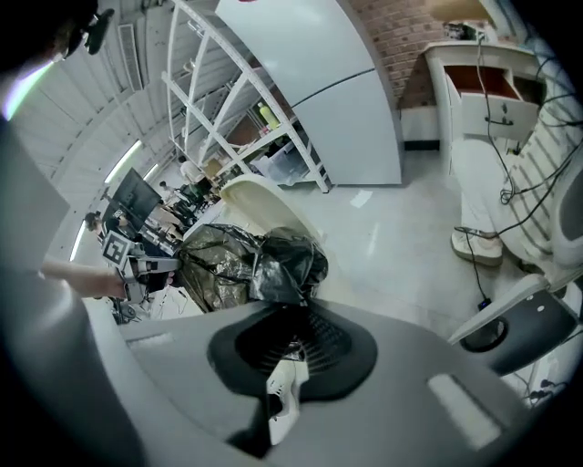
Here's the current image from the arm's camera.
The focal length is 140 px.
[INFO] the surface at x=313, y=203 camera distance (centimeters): 117.5
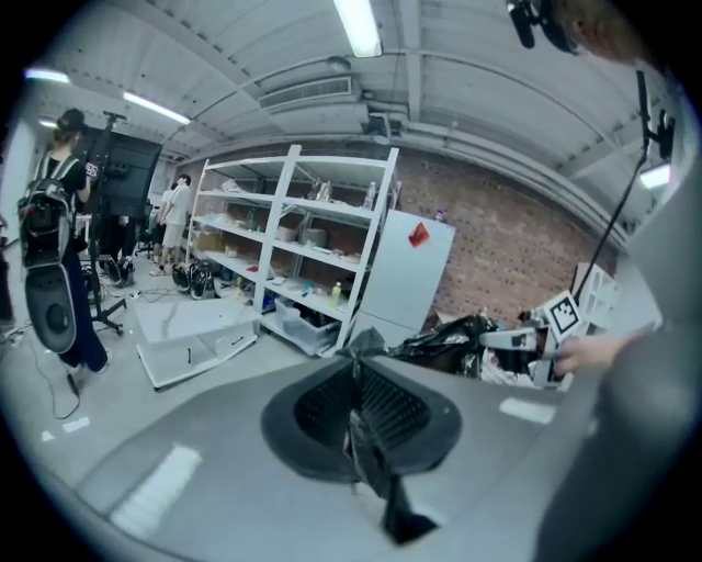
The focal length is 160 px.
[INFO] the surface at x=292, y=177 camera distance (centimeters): 203.4
